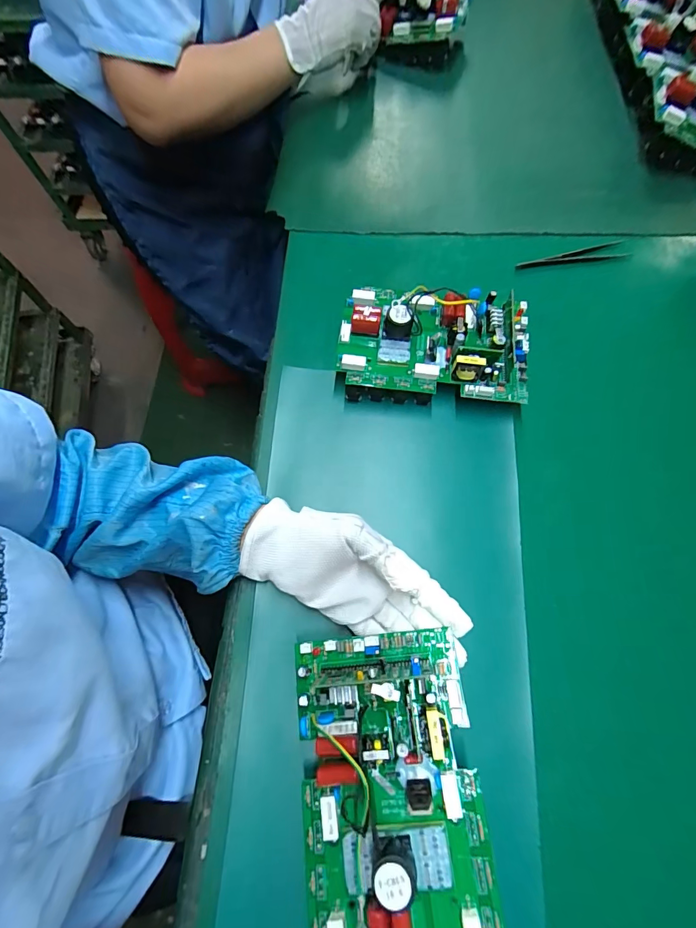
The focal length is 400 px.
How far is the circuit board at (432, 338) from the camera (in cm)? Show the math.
Opposite edges: (337, 344), (529, 348)
Actual span across the line of sight ≈ 18.3 cm
Span in pixels = √((529 - 337)² + (348 - 344)²) = 192 px
Depth = focal length · actual span / span in pixels = 400 · 18.3 / 192 = 38.1 cm
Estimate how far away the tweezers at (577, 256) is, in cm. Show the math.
Opposite edges: (514, 269), (626, 255)
Actual span across the line of sight ≈ 12.8 cm
Span in pixels = √((626 - 514)² + (269 - 255)²) = 113 px
Depth = focal length · actual span / span in pixels = 400 · 12.8 / 113 = 45.3 cm
